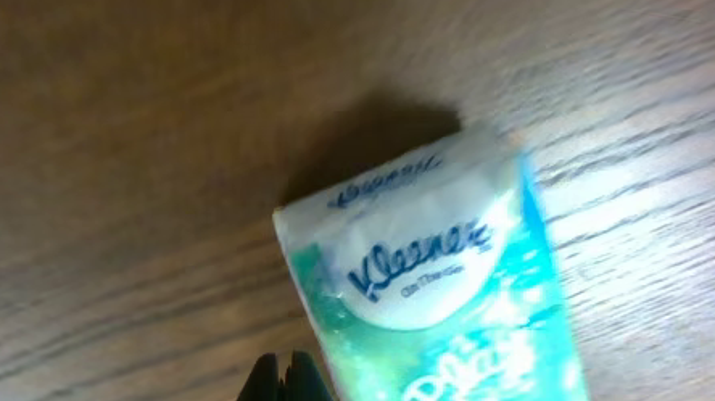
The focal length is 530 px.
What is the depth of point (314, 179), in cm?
12.3
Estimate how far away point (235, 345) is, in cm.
13.3
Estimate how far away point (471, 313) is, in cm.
10.4
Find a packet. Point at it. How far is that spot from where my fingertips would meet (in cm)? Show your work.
Where the fingertips would meet: pixel (284, 381), depth ≈ 9.5 cm
Packet: pixel (414, 245), depth ≈ 10.0 cm
Forward = object depth - fingertip depth = 10.0 - 9.5 = 0.5 cm
Right of the fingertips ≈ 2.5 cm
Down from the fingertips ≈ -2.4 cm
Distance = √(forward² + right² + down²) = √(0.5² + 2.5² + (-2.4)²) = 3.5 cm
